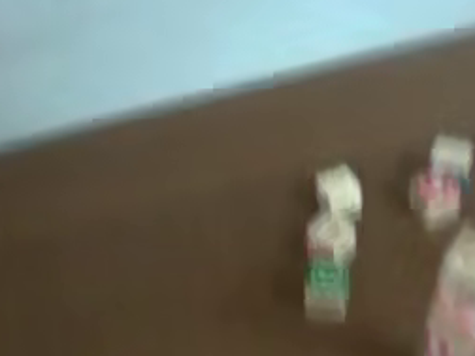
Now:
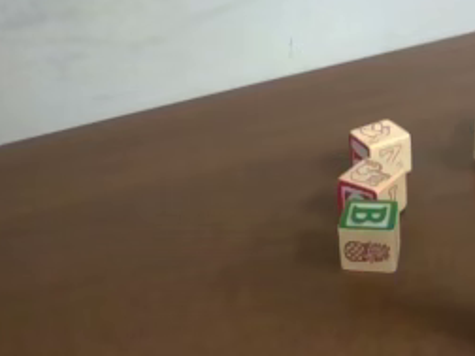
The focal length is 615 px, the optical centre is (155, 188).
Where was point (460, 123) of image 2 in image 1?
[406, 160]
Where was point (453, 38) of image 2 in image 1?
[407, 47]
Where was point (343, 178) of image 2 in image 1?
[309, 231]
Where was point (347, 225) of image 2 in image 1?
[311, 283]
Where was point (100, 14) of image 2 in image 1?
[100, 38]
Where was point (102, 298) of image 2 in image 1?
[128, 325]
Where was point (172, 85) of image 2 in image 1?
[162, 91]
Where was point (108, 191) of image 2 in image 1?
[117, 210]
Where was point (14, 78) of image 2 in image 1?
[22, 90]
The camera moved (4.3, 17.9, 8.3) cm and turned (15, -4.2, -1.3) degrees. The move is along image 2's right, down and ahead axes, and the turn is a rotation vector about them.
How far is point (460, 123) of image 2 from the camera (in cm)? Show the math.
Same point in image 1: (406, 160)
Lens distortion: small
Without the rotation = (406, 160) rotated by (-15, 4.2, 1.3) degrees = (466, 332)
Disparity in y = 332 - 123 = 209 px
Pixels from centre = 332 - 188 = 144 px
Depth = (focal length · move down - pixels from centre · move ahead) / disparity = (615 · 17.9 - 144 · 8.3) / 209 = (11008.5 - 1195.2) / 209 = 9813.3 / 209 = 47.0 cm
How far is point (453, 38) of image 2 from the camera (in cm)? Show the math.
Same point in image 1: (407, 47)
Lens distortion: small
Without the rotation = (407, 47) rotated by (-15, 4.2, 1.3) degrees = (456, 215)
Disparity in y = 215 - 38 = 177 px
Pixels from centre = 215 - 188 = 27 px
Depth = (focal length · move down - pixels from centre · move ahead) / disparity = (615 · 17.9 - 27 · 8.3) / 177 = (11008.5 - 224.1) / 177 = 10784.4 / 177 = 60.9 cm
